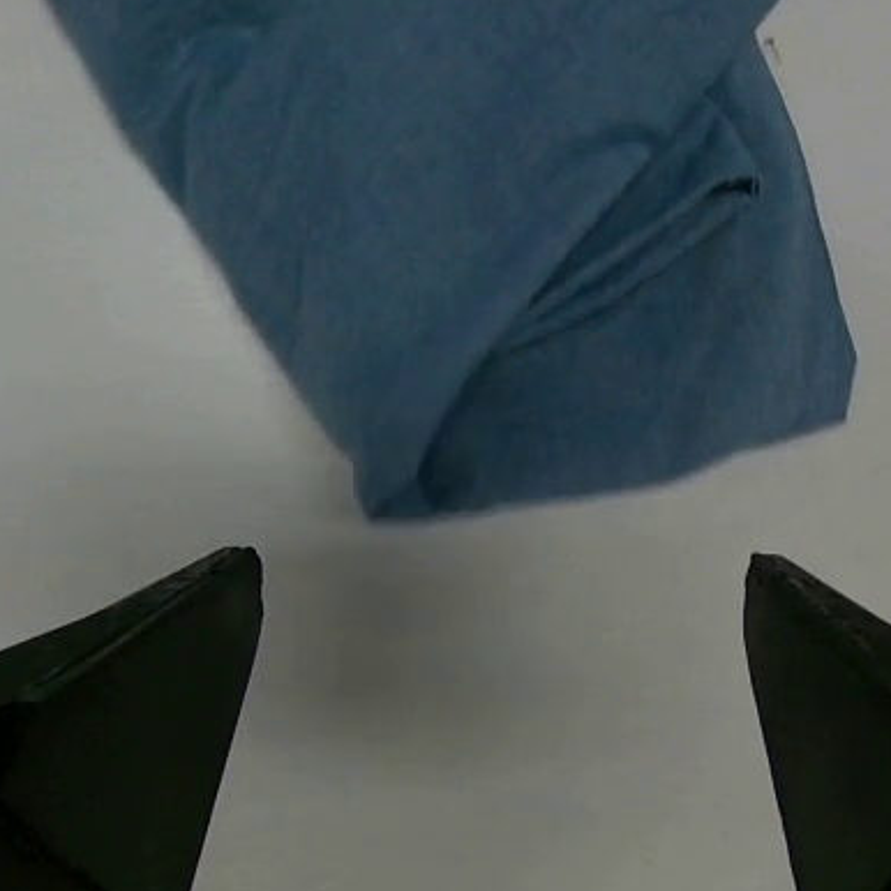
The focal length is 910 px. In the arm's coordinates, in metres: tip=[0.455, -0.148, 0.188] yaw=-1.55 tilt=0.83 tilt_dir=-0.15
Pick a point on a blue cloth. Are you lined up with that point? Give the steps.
Blue cloth: at (478, 148)
Going straight down, the gripper lands at: (442, 504)
Error right in the image ≈ 0.010 m
Error up in the image ≈ 0.099 m
Image right, in the arm's axes = (cos(yaw), sin(yaw)) = (cos(-1.55), sin(-1.55)) = (0.021, -1.000)
Image up, in the arm's axes = (-sin(yaw), cos(yaw)) = (1.000, 0.021)
Move = error right × image right + error up × image up = 0.010 × (0.021, -1.000) + 0.099 × (1.000, 0.021) = (0.099, -0.008) m
Goal = tip + move = (0.455, -0.148) + (0.099, -0.008) = (0.554, -0.156) m
Length of the move = √(0.099² + (-0.008)²) = 0.099 m
Lined up (within 0.02 m)? 0.099 ≥ 0.02, so no
